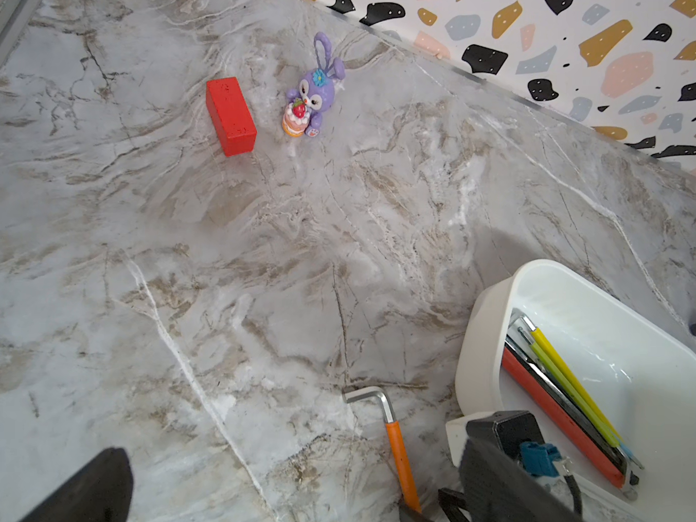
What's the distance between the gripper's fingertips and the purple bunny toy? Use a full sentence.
The purple bunny toy lies roughly 30.1 centimetres from the fingertips.
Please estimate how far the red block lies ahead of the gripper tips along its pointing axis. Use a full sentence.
The red block lies ahead of the gripper tips, along the gripper axis, by 27.9 centimetres.
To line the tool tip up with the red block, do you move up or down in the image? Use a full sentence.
To point straight at the red block, the robot's hand shifts in its camera picture up.
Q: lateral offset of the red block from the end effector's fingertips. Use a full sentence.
The left/right displacement of the red block relative to the tool tip is 6.4 centimetres to the left.
